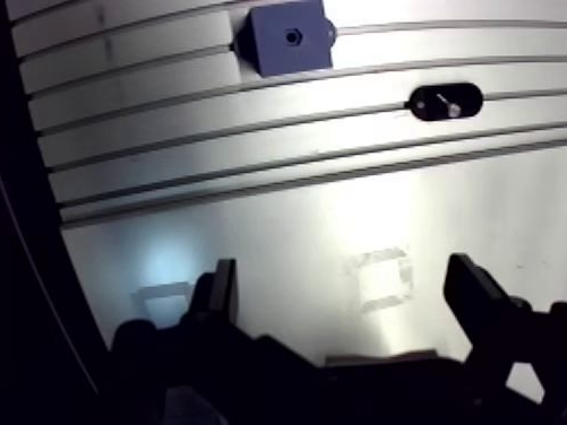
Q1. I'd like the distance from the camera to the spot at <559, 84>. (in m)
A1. about 0.522 m

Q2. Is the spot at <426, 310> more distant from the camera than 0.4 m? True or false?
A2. true

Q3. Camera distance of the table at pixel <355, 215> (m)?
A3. about 0.555 m

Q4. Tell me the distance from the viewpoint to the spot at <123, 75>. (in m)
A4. about 0.472 m

